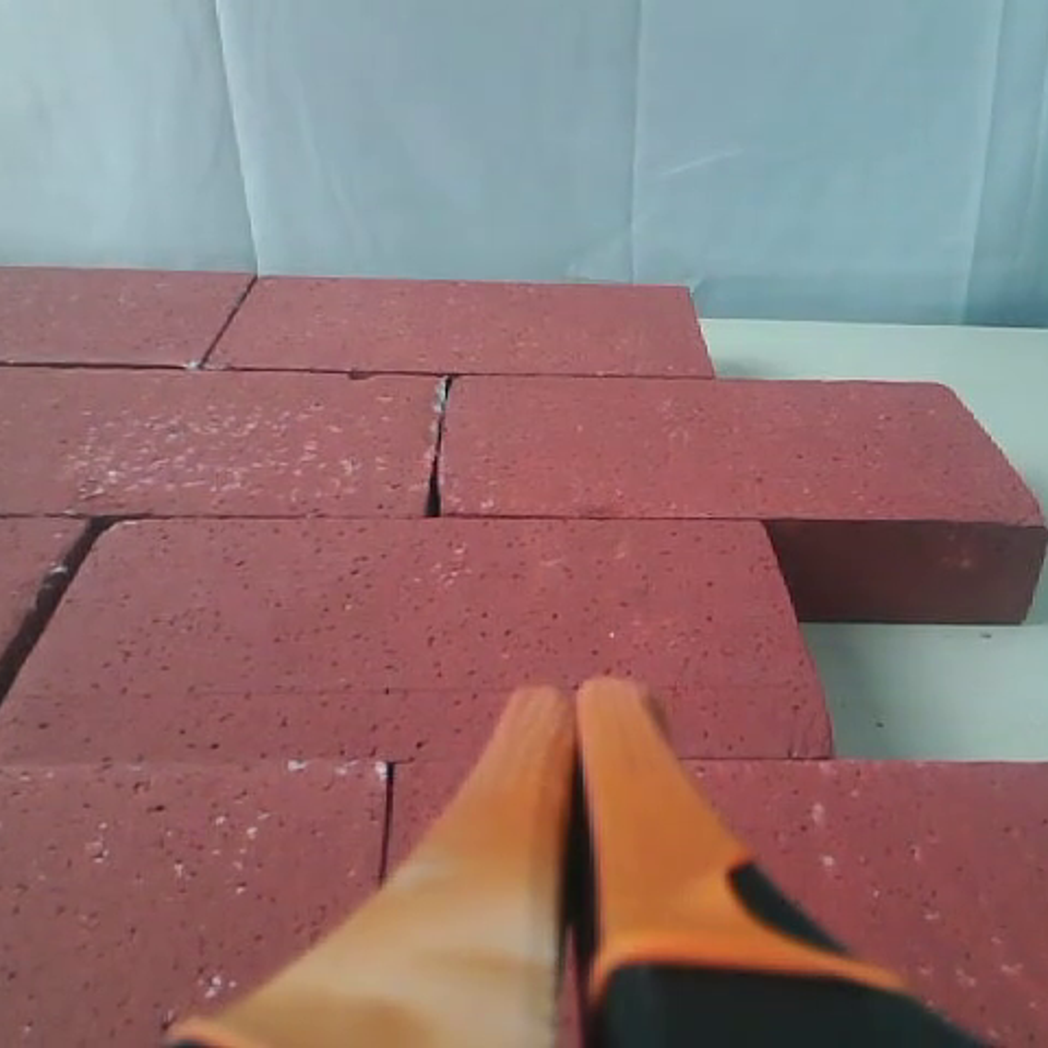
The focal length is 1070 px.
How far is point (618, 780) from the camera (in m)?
0.09
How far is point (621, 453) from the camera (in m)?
0.44
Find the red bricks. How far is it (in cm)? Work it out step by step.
Pixel: (418, 614)
Edges: (40, 641), (802, 641)
Apparent span = 802 - 40 = 762 px
Actual span ≈ 23.6 cm
Depth = focal length · actual span / apparent span = 1070 · 23.6 / 762 = 33.1 cm
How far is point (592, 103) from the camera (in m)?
0.66
